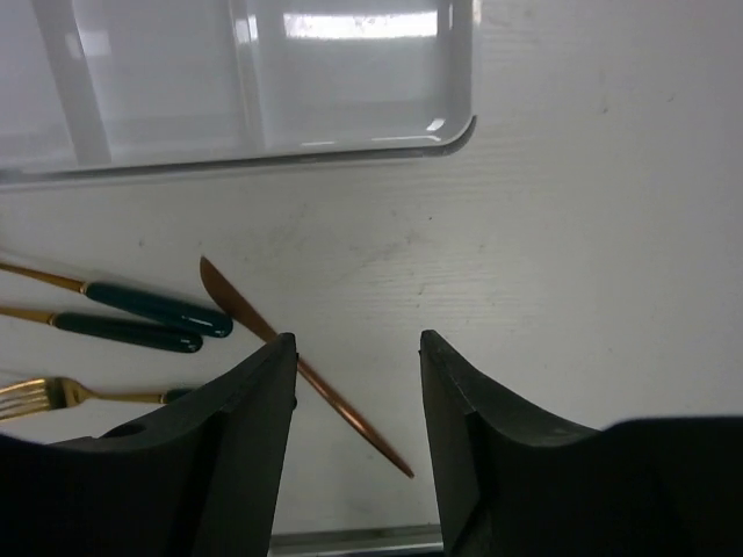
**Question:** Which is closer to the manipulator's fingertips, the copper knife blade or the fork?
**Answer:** copper knife blade

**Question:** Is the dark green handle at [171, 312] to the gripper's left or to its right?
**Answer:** left

